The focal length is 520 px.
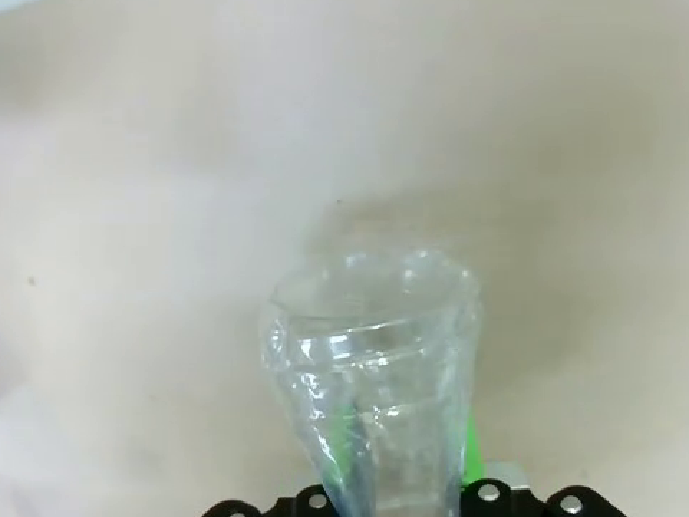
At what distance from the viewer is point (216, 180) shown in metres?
0.147

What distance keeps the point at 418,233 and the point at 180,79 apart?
0.080 m

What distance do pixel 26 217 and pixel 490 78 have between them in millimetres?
152

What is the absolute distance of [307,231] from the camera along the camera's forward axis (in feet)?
0.493

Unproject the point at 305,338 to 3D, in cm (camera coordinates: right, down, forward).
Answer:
(-1.1, 2.1, 13.9)

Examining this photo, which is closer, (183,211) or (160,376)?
(183,211)

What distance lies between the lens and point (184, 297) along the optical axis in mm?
163

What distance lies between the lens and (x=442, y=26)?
0.413 feet

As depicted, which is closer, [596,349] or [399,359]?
[399,359]

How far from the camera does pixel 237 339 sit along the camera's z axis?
16.7 cm

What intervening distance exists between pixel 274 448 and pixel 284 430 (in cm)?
1.1

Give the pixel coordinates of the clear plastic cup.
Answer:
(371, 364)

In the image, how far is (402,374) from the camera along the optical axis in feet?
0.429

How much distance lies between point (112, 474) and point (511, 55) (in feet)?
0.722

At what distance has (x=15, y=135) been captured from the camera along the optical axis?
145 millimetres

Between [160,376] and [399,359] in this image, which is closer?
[399,359]

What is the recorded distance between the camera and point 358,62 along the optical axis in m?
0.131

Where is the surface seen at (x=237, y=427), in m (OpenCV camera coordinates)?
(-0.040, 0.061, 0.182)
